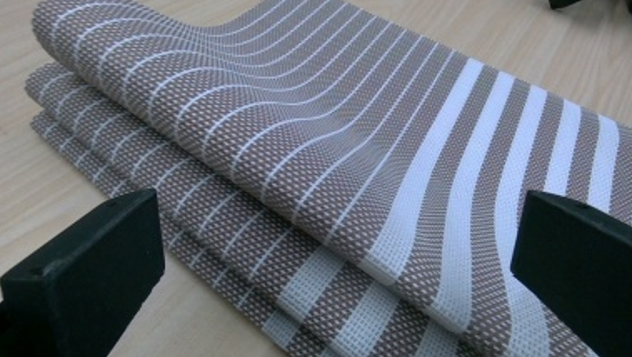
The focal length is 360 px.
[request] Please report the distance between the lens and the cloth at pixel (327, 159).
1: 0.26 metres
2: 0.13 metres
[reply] 2
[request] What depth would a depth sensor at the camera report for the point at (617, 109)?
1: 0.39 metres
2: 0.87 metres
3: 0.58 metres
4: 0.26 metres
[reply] 4
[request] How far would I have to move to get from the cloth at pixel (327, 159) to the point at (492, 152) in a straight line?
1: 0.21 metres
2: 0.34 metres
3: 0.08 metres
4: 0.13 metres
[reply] 4
